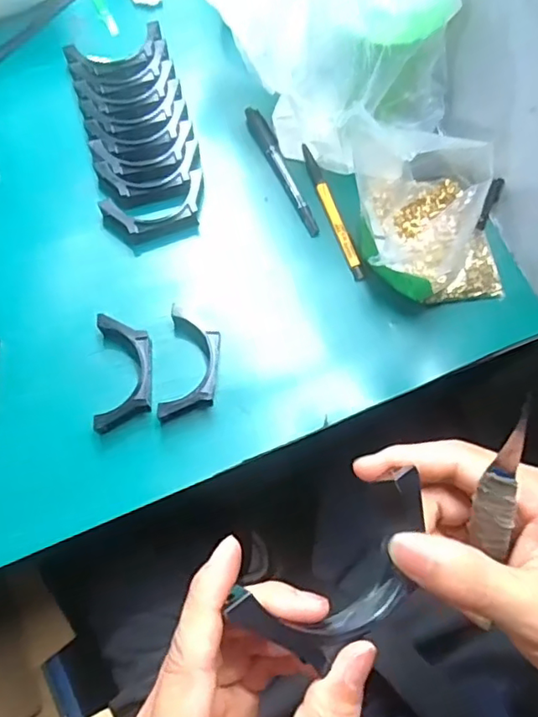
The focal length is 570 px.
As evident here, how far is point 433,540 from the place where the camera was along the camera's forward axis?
0.216m

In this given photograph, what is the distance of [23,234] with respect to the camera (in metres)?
0.500

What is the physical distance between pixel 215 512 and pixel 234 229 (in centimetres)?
59.8

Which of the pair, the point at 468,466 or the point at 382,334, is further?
the point at 382,334

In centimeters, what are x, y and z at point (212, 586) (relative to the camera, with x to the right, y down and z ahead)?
(-2.0, 8.1, 20.1)

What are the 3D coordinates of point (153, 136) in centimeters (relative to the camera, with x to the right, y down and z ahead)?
(-10.2, -19.7, 50.5)

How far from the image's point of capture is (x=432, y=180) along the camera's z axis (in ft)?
1.639

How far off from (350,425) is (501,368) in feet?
0.900

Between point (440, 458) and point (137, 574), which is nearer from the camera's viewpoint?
point (440, 458)

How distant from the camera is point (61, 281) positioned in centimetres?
48.8

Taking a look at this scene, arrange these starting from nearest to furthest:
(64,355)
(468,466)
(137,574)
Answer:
(468,466) < (64,355) < (137,574)

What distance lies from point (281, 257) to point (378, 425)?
1.882ft

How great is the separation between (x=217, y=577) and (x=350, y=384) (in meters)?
0.283

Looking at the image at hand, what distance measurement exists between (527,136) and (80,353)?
0.387m

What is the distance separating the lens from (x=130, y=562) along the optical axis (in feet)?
2.966

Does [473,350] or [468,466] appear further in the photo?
[473,350]

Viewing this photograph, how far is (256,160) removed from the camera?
52.0 cm

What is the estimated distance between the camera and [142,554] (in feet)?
3.007

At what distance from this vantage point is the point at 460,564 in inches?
8.26

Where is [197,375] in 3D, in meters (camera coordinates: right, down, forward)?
(-0.057, 0.014, 0.454)

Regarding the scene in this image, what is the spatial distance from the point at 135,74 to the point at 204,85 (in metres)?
0.065

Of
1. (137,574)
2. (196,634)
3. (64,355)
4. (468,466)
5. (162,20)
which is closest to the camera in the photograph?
(196,634)

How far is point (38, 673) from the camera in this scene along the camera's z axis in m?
0.652
